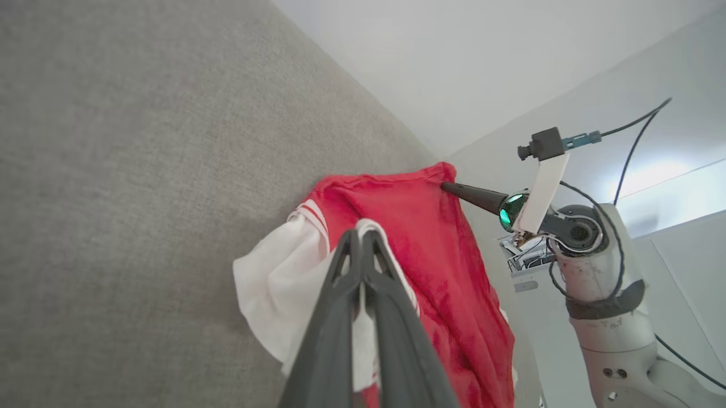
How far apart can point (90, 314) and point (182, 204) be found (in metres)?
0.06

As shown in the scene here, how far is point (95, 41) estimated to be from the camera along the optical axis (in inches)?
5.52

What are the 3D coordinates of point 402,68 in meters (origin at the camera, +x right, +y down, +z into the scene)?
(0.080, -0.247, 0.539)

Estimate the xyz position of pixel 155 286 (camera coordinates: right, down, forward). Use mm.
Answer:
(-92, 41, 124)

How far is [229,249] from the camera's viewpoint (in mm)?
152

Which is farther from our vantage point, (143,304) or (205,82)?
(205,82)

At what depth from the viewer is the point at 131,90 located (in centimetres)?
14.5

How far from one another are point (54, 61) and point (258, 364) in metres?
0.18

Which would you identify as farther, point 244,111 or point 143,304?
point 244,111

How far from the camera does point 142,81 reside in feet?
0.49

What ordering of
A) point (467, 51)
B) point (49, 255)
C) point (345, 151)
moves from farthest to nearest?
point (467, 51)
point (345, 151)
point (49, 255)

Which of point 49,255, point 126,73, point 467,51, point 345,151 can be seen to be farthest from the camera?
point 467,51

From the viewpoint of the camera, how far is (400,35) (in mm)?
483

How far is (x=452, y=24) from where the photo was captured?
1.559 ft

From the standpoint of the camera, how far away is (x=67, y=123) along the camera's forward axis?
0.12 metres

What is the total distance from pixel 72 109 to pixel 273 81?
0.13 meters

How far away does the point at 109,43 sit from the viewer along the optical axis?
0.14m

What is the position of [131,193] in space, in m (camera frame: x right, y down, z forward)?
(-0.107, -0.001, 0.129)

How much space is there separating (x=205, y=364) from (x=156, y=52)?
6.92 inches

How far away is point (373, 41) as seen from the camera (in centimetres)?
48.8

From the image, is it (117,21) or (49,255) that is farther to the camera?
(117,21)

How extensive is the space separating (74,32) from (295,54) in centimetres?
16.6

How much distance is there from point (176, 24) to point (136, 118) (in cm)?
8.4
